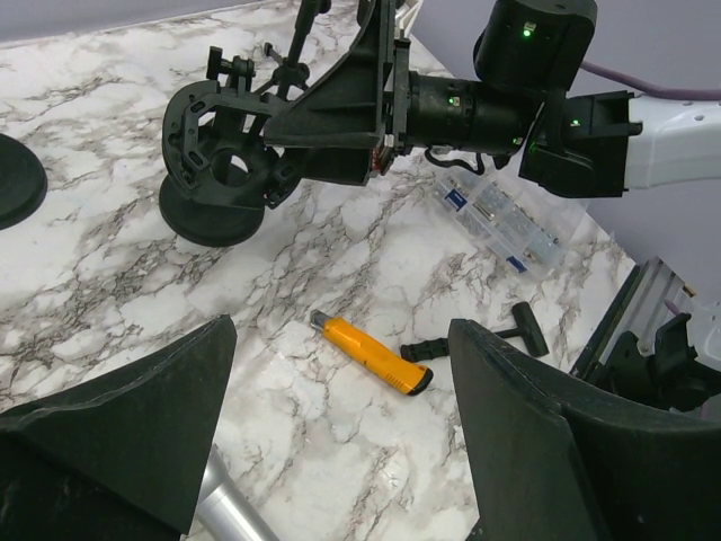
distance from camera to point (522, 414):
8.7 centimetres
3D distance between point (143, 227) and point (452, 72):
64.1 centimetres
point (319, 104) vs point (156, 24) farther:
point (156, 24)
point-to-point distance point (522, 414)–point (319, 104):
26.9 centimetres
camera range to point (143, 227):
44.4 centimetres
